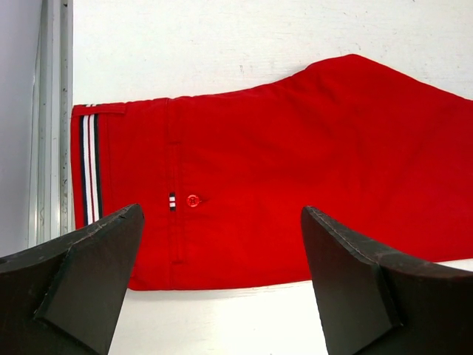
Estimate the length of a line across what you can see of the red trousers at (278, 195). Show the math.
Actual span ≈ 24.6 cm
Endpoints: (263, 85), (290, 281)
Span in the image = √((290 − 263)² + (281 − 85)²) = 198 px
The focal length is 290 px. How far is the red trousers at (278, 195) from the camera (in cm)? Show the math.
Distance from the camera = focal length × actual span / span in the image = 290 × 24.6 / 198 = 36.0 cm
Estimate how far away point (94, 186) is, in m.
0.319
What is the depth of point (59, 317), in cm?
8.1
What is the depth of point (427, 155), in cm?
40.0
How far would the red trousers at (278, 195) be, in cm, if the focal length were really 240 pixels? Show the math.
Distance from the camera = focal length × actual span / span in the image = 240 × 24.6 / 198 = 29.8 cm
